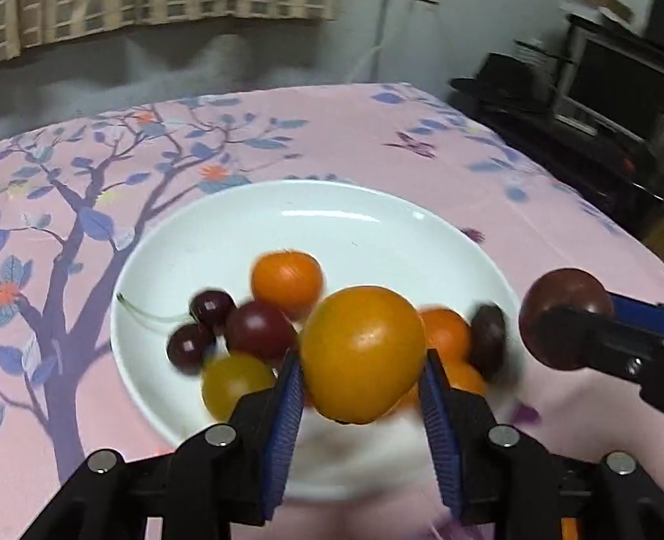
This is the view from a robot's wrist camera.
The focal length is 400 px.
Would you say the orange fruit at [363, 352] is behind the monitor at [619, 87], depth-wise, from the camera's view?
no
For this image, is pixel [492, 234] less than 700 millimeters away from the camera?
yes
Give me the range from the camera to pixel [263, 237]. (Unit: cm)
30.6
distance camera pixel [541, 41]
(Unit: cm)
119.0
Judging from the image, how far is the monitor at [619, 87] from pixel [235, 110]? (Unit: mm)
1336
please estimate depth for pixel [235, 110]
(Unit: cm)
51.5
